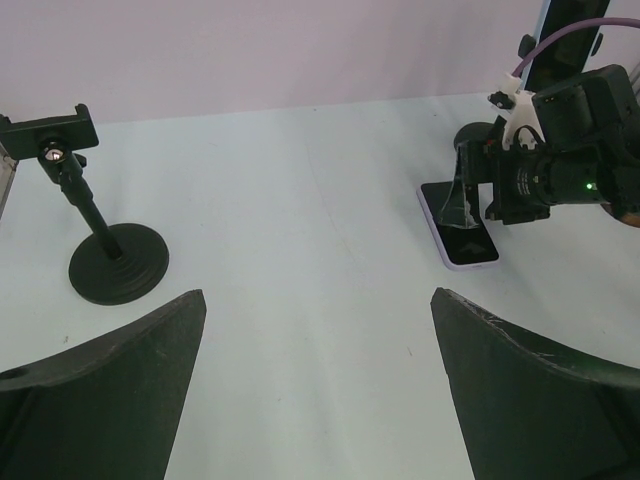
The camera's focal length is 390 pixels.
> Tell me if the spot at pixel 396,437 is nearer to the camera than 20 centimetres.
no
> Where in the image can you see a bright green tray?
I don't see the bright green tray anywhere in the frame.
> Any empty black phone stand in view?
yes
